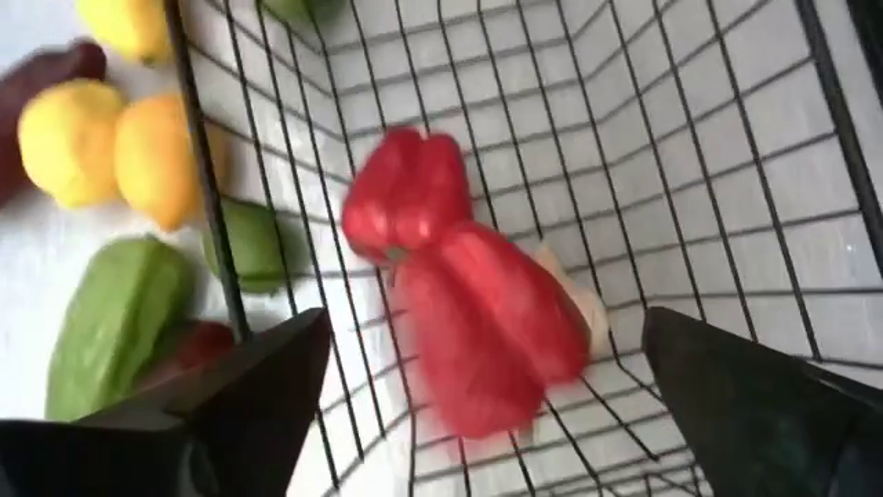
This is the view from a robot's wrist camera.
- Which would survive longer if the image were gradually cropped from the left: the red bell pepper at column 409, row 200 or the yellow fruit at column 72, row 112?
A) the red bell pepper
B) the yellow fruit
- A
- Suppose the yellow fruit at column 72, row 112 is centered in the frame; which way should the camera turn to center the red bell pepper at column 409, row 200 instead, right or left?
A) left
B) right
- B
- Trimming the image from the bottom edge upward, which of the red bell pepper at column 409, row 200 or the yellow fruit at column 72, row 112 stays visible longer?
A) the yellow fruit
B) the red bell pepper
- A
